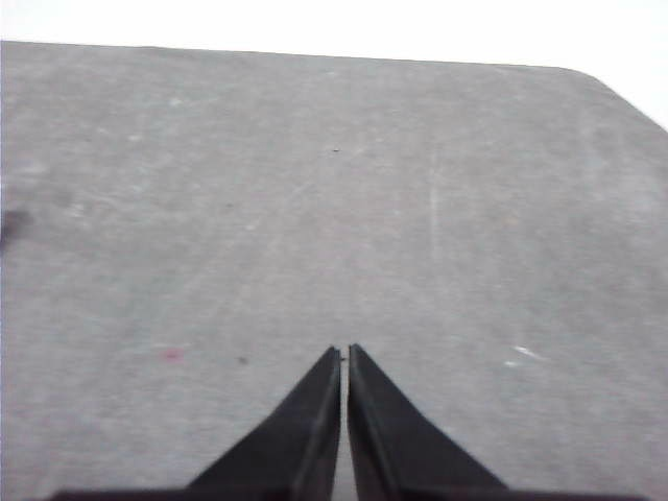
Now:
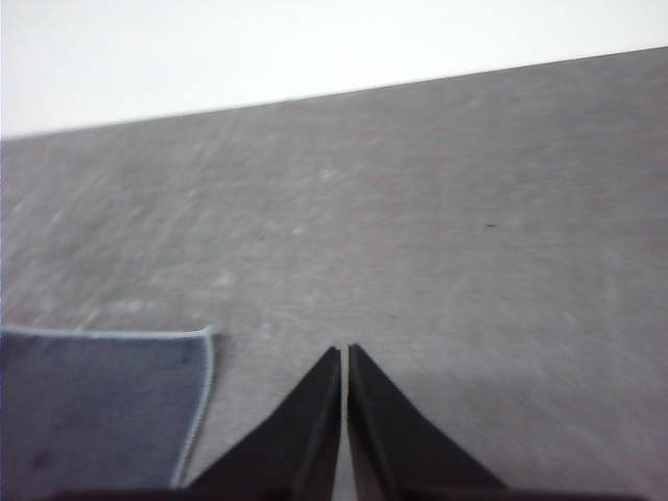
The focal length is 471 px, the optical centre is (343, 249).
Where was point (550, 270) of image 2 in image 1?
[385, 182]
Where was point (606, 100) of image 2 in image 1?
[440, 86]
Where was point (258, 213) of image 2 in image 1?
[89, 121]
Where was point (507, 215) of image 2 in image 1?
[351, 145]
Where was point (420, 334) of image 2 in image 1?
[256, 219]
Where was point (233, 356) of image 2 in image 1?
[29, 229]
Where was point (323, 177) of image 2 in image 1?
[171, 103]
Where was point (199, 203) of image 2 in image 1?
[18, 108]
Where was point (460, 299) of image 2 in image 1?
[301, 196]
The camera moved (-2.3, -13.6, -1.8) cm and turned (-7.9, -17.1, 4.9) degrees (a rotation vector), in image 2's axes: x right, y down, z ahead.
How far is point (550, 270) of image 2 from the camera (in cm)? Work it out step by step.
Match in image 1: (385, 182)
Lens distortion: small
With the camera's turn undone = (385, 182) rotated by (7.9, 17.1, -4.9) degrees = (529, 96)
Shift in y = 96 - 270 = -174 px
Pixels from centre = 96 - 249 = -153 px
Depth = (focal length · move down - pixels from centre · move ahead) / shift = (471 · (-13.6) - (-153) · (-1.8)) / (-174) = (-6405.6 - 275.4) / (-174) = -6681 / (-174) = 38.4 cm
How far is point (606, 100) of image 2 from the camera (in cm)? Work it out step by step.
Match in image 1: (440, 86)
Lens distortion: small
With the camera's turn undone = (440, 86) rotated by (7.9, 17.1, -4.9) degrees = (593, -32)
Shift in y = -32 - 100 = -132 px
Pixels from centre = -32 - 249 = -281 px
Depth = (focal length · move down - pixels from centre · move ahead) / shift = (471 · (-13.6) - (-281) · (-1.8)) / (-132) = (-6405.6 - 505.8) / (-132) = -6911.4 / (-132) = 52.4 cm
